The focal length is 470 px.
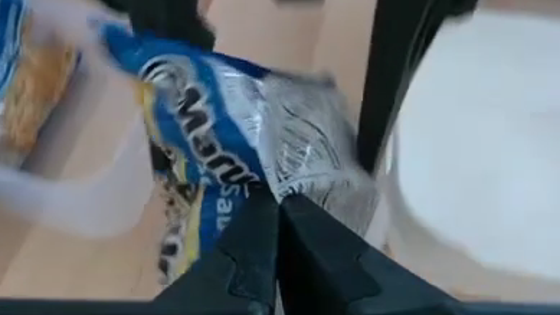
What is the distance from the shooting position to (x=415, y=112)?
329 millimetres

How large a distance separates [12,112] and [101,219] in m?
0.083

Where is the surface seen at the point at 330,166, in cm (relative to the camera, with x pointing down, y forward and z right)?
(0.2, 12.7, 1.3)

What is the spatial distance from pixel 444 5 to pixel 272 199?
0.316 feet

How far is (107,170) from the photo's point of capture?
294 mm

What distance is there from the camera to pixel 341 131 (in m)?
0.143

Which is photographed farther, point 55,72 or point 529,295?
point 55,72

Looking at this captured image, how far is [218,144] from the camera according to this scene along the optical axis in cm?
10.9

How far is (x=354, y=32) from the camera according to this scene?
37.3 centimetres

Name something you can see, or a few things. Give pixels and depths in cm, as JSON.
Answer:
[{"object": "blue-yellow noodle packet", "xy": [225, 147], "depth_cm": 10.8}]

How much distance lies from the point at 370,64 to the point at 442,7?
0.033 meters

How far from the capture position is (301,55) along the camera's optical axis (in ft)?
1.172

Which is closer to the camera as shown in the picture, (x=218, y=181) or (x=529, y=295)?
(x=218, y=181)

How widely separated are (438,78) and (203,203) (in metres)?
0.241

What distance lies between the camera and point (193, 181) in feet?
0.371

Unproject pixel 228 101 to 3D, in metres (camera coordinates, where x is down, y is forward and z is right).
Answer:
(-0.013, 0.110, -0.013)

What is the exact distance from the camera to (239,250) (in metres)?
0.073

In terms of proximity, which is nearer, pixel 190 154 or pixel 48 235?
pixel 190 154
